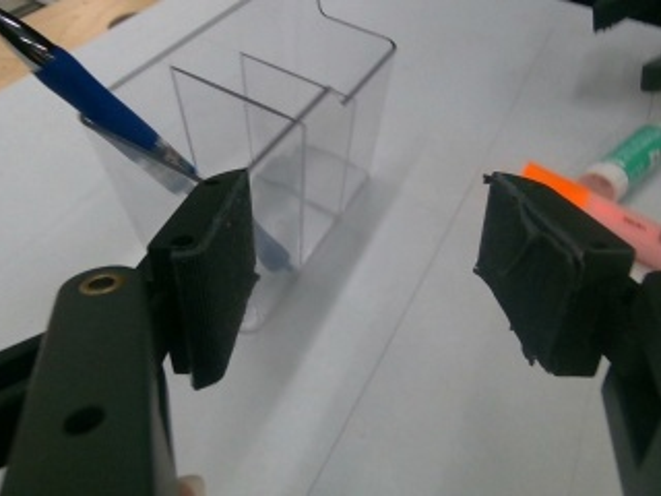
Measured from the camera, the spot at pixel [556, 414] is 197 mm away.
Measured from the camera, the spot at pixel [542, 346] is 89 mm away.
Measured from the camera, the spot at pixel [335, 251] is 241 mm away.
